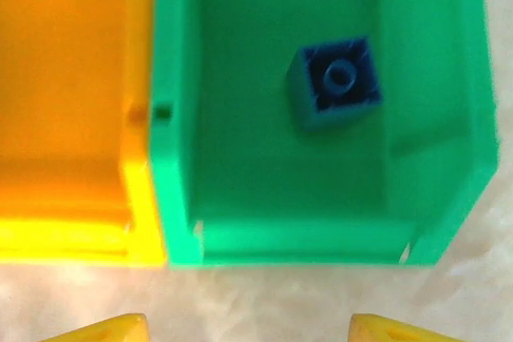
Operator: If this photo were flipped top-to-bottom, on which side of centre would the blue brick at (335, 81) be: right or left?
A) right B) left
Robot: A
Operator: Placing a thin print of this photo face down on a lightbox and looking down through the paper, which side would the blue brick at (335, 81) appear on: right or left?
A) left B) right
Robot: A
